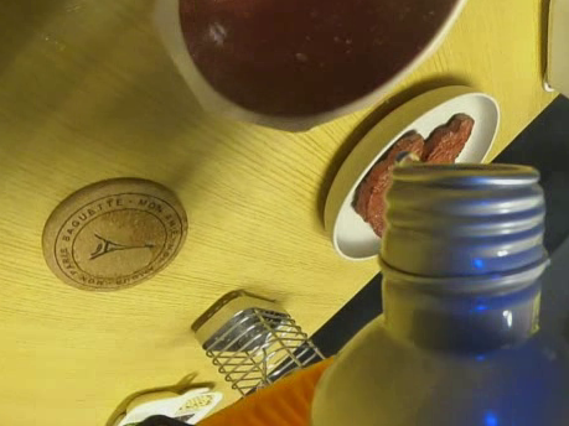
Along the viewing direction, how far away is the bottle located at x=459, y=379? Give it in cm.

6.6

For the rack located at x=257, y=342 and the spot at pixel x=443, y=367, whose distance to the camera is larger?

rack located at x=257, y=342

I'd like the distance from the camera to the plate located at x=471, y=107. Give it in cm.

33.6

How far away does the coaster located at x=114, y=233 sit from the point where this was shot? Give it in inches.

9.1

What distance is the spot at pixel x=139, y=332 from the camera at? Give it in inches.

12.4

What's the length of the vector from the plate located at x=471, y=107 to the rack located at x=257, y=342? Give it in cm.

32.4

